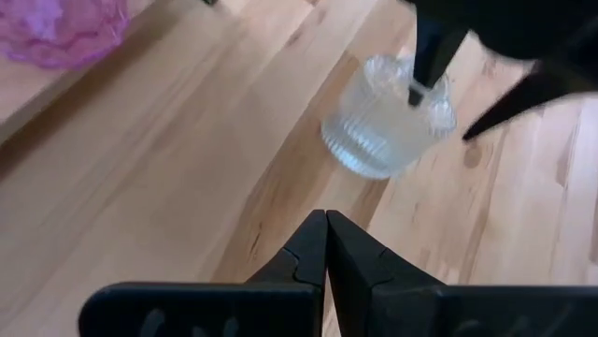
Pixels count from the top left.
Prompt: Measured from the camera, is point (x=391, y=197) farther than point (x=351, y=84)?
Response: yes

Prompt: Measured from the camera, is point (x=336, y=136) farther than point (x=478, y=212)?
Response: no

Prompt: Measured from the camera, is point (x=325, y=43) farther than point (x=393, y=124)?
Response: yes

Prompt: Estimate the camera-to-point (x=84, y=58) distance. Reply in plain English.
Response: 14.7 cm or so.

